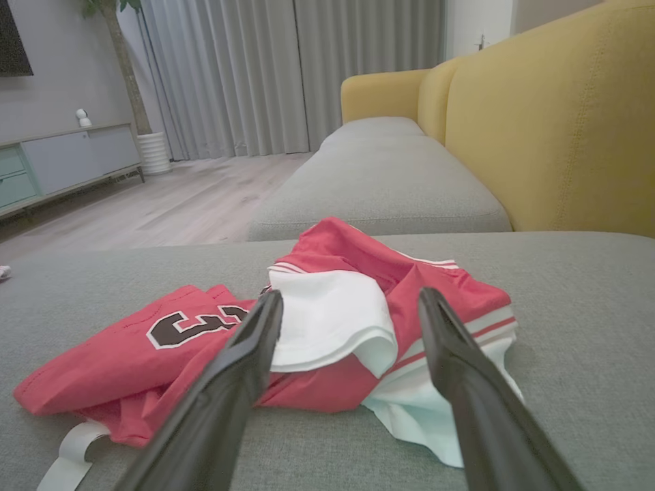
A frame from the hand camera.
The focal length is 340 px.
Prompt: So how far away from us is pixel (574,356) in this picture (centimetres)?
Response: Somewhere near 22.7 centimetres.

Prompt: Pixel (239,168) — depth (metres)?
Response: Maybe 3.390 metres.

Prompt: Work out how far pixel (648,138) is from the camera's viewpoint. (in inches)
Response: Pixel (648,138) sits about 18.9 inches away.

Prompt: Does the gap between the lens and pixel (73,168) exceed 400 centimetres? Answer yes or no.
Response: no

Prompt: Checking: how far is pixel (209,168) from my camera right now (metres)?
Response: Its depth is about 3.470 metres.

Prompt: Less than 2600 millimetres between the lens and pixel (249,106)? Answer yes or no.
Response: no

